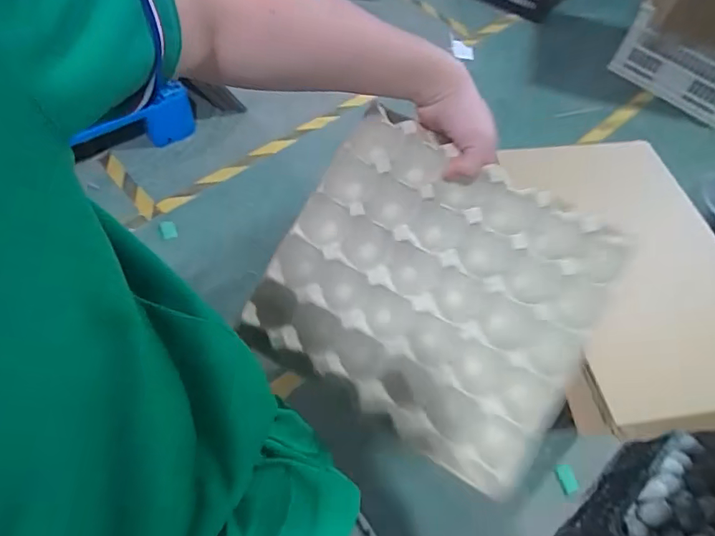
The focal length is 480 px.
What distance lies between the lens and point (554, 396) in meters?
0.437

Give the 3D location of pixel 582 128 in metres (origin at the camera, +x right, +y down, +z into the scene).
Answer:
(0.759, -0.470, 1.608)

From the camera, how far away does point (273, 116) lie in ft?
4.967

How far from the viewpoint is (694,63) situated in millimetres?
1532

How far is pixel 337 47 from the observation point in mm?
381

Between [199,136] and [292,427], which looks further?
[199,136]

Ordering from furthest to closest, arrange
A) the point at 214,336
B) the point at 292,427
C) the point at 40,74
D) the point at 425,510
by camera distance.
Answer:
the point at 425,510, the point at 292,427, the point at 214,336, the point at 40,74

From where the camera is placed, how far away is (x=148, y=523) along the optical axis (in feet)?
0.899

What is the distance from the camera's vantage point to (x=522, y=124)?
61.99 inches

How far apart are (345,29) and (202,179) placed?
3.714ft

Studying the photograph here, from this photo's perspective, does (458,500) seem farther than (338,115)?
No

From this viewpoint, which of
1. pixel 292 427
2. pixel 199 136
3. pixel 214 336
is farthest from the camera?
pixel 199 136

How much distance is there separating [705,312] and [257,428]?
2.194 ft

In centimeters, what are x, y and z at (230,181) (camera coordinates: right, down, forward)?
(-38.1, -25.9, 142.7)

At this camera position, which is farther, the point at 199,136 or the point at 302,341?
the point at 199,136

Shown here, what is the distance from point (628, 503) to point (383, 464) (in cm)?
45.5

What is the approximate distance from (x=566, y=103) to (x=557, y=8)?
618mm

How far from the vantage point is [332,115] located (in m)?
1.534

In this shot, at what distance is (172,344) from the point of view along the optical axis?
33.5 centimetres

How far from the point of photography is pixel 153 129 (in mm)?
1394

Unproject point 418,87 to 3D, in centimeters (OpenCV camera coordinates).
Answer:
(5.6, -16.7, 44.0)

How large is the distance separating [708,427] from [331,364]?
1.724ft

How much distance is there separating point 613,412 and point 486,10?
186.4 cm
